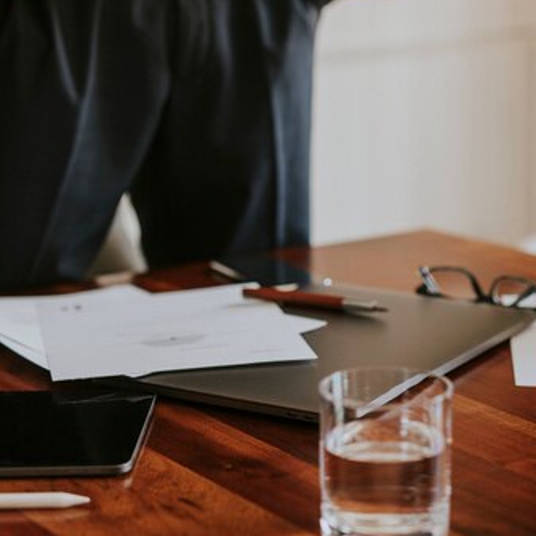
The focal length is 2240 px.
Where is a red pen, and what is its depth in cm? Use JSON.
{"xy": [314, 300], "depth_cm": 185.3}
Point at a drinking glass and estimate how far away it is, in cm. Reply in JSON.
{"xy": [384, 460], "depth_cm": 140.0}
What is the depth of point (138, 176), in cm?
224.4
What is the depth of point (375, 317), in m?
1.838
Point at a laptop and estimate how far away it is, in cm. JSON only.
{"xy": [351, 348], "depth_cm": 175.7}
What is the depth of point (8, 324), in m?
1.809
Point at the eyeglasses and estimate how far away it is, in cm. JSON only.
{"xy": [474, 290], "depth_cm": 196.1}
